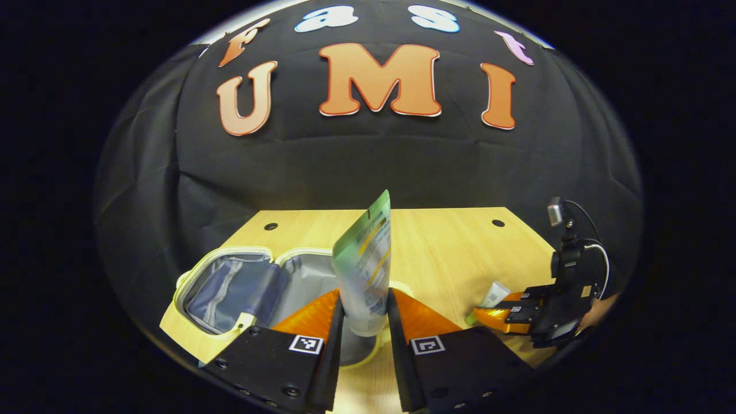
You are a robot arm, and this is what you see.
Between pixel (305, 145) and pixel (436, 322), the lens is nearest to pixel (436, 322).
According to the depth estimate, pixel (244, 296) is 12.2 inches from the camera.
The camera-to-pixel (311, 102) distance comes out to 18.2 inches.
